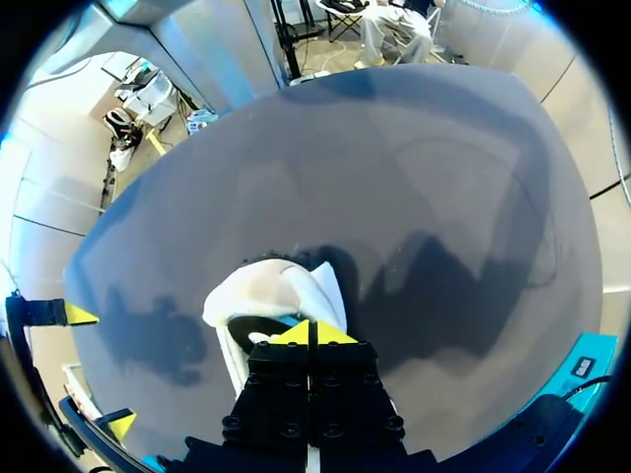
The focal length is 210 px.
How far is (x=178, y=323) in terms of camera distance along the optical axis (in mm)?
218

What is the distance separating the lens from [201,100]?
0.490 metres

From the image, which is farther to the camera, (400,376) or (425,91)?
(425,91)

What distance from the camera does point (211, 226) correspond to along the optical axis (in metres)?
0.232

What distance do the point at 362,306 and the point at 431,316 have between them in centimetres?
7.6

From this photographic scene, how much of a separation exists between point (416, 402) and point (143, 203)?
487mm

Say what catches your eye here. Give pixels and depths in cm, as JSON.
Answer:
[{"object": "shoe", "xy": [264, 294], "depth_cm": 9.4}]

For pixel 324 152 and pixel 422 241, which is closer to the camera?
pixel 422 241

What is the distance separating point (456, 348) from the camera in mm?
169

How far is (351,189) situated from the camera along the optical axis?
0.705 ft

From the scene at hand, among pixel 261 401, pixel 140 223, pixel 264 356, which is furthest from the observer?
pixel 140 223

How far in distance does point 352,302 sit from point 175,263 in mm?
227

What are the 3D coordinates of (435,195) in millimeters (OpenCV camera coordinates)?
(135, -51, 201)

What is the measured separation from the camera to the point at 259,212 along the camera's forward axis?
225 mm

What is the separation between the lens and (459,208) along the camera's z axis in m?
0.194

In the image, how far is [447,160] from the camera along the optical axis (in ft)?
0.673

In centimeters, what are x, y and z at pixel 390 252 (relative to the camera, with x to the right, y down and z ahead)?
(7.7, 1.1, 19.9)

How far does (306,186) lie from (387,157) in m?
0.101
